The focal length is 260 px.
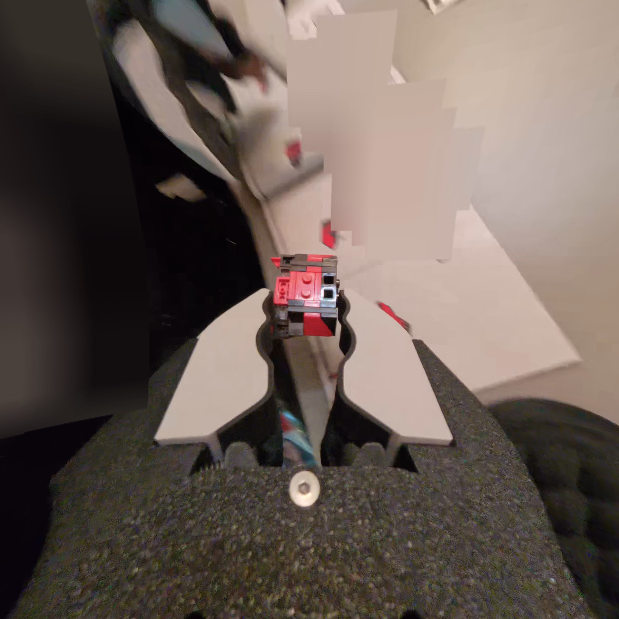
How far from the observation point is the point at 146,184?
24.5cm

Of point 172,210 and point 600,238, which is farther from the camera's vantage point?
point 172,210

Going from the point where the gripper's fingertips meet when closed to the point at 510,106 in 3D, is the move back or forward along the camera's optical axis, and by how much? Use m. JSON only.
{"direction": "forward", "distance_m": 0.020}

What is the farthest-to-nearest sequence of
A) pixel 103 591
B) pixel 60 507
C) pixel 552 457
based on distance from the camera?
pixel 60 507, pixel 552 457, pixel 103 591

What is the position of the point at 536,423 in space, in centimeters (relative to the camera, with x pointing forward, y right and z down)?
(11.2, 9.8, 4.9)

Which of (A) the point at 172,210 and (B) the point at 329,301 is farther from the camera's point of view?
(A) the point at 172,210

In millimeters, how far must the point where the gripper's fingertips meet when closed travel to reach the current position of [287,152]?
130

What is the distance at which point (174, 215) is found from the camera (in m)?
0.249

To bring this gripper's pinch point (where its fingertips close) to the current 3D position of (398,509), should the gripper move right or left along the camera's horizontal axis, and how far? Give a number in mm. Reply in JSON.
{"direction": "right", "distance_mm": 18}

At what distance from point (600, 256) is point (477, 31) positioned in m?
0.181

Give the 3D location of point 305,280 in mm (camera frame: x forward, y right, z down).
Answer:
(133, -2, -15)

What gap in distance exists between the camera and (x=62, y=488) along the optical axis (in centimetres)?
16.7

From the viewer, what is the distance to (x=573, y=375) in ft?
0.408

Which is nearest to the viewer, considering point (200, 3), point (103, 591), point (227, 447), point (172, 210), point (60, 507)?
point (103, 591)

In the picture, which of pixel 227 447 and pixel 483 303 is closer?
pixel 227 447

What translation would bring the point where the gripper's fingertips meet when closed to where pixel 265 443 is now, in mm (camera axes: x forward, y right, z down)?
(23, -27, 95)

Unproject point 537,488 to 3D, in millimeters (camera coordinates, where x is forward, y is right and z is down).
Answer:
(106, 93, 73)

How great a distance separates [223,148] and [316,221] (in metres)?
0.077

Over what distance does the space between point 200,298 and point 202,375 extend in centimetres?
16.1

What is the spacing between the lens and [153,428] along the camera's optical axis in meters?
0.064

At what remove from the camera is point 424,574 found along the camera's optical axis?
4.0 cm

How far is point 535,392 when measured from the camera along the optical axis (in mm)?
128

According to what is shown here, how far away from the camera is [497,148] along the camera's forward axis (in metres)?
0.162

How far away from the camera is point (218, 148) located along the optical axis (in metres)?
0.145

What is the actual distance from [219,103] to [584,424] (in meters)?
0.271

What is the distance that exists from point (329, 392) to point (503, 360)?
0.098 m

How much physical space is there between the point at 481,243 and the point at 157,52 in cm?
20.4
